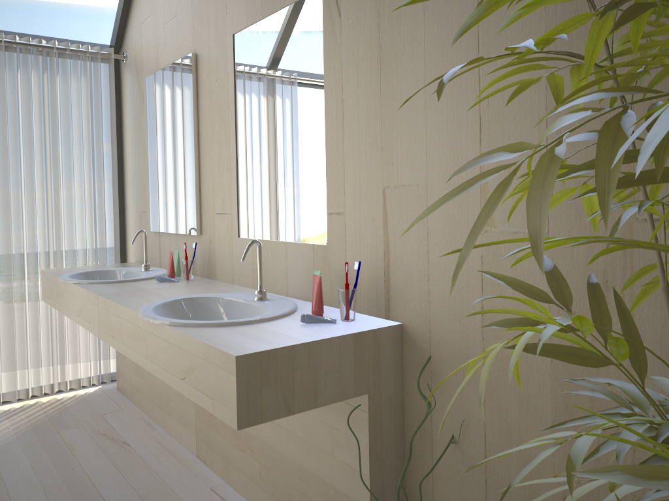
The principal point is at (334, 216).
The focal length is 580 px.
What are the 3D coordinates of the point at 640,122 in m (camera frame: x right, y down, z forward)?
(0.59, -0.18, 1.11)

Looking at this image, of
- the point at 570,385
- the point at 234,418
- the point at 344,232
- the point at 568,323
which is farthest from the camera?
the point at 344,232

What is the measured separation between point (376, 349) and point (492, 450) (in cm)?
39

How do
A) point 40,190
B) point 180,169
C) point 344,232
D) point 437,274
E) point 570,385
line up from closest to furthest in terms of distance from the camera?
point 570,385 → point 437,274 → point 344,232 → point 180,169 → point 40,190

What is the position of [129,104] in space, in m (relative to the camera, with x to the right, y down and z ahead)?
(-1.27, -0.69, 3.59)

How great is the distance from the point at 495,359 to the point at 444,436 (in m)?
0.30

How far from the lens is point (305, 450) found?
1.85m

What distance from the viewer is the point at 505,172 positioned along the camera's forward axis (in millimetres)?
1363

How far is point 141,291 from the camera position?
7.82ft

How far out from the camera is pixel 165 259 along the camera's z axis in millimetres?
3175

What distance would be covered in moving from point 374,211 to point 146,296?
3.41 feet

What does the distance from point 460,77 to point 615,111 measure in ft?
1.38

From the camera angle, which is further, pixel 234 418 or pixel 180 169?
pixel 180 169

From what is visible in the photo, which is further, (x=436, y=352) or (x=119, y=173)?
(x=119, y=173)

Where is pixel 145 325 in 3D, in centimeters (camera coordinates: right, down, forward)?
(-61, 35, 186)

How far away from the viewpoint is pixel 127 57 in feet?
11.8

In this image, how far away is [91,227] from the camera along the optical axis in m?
3.51

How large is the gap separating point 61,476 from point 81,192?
1673mm

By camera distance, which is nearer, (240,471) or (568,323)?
(568,323)

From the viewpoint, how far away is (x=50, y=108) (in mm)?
3419

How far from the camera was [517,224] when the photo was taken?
4.40 feet

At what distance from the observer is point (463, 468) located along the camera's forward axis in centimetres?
150

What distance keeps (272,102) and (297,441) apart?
123 centimetres
